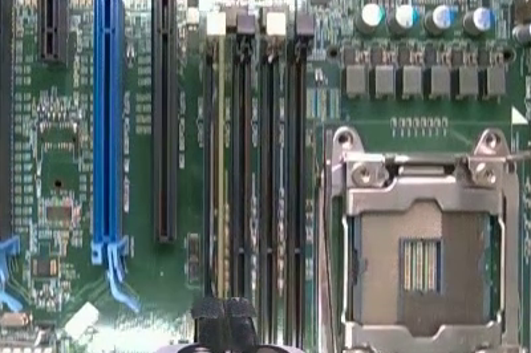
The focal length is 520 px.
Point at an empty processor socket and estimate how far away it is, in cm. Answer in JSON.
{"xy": [421, 262], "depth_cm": 19.4}
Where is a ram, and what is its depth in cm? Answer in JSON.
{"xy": [222, 169], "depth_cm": 19.3}
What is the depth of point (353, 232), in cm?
19.3
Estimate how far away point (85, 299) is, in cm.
19.5
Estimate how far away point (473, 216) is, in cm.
19.4
